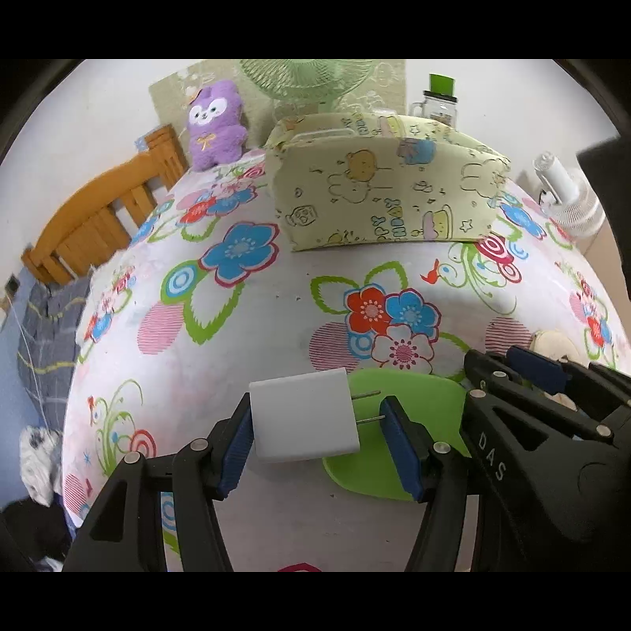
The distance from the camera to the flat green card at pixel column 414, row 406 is twelve centimetres.
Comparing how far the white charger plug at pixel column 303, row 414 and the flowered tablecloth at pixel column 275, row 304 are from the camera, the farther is the flowered tablecloth.
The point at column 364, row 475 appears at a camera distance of eleven centimetres.
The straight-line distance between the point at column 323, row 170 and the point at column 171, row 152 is fifty-four centimetres.
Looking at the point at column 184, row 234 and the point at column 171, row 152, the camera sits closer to the point at column 184, row 234.
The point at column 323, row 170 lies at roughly thirteen centimetres from the camera.
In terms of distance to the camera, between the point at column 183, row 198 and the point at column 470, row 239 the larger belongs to the point at column 183, row 198.
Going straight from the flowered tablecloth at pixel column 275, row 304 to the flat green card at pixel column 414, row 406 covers twelve centimetres.
